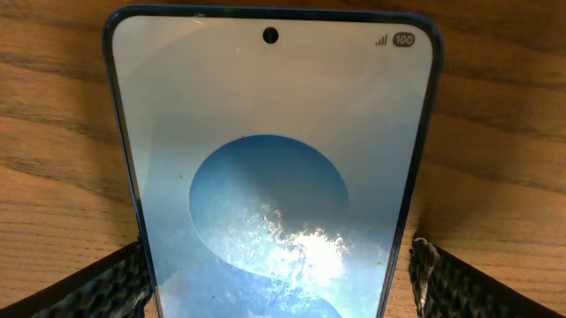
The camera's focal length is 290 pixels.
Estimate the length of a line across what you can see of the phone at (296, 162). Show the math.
True size ≈ 8.0 cm
Edge pixels: (126, 162), (417, 162)
Apparent size = 417 − 126 = 291 px
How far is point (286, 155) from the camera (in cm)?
7.6
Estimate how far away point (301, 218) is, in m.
0.08
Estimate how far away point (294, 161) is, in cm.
7.7
